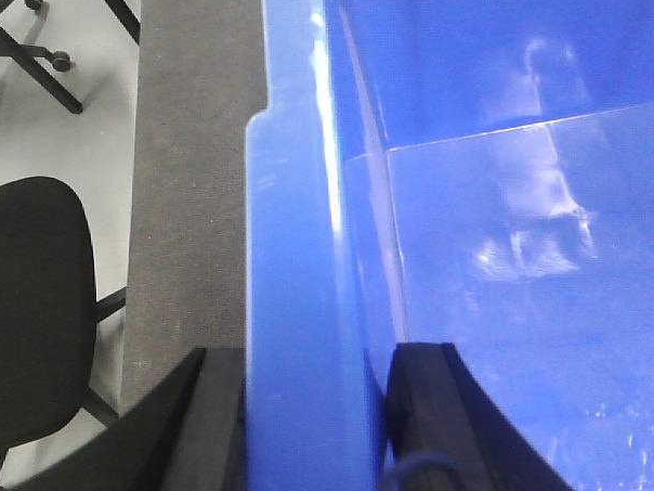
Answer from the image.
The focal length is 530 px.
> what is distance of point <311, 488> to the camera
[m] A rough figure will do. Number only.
0.08
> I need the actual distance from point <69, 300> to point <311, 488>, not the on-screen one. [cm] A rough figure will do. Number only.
95
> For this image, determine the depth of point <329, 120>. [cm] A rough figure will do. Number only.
10
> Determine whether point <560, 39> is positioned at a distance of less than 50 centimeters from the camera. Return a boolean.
true
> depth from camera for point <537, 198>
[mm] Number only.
297
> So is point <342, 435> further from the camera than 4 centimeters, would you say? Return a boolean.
true
